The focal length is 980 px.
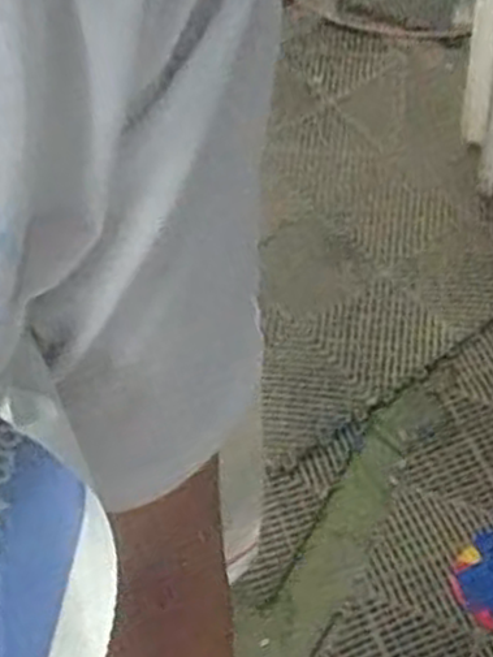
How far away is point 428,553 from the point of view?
1454 millimetres

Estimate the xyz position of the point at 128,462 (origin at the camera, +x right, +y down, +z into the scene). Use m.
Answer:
(-0.035, 0.041, 0.296)

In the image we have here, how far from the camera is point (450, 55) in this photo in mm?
1949

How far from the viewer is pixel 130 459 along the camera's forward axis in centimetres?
29.7

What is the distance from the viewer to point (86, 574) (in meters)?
0.279

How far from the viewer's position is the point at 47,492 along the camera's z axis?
27.9cm

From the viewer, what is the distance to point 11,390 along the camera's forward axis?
0.259m

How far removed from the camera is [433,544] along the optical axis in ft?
4.804

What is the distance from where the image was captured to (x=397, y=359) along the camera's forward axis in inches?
65.46

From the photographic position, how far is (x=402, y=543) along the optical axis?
147.6 centimetres
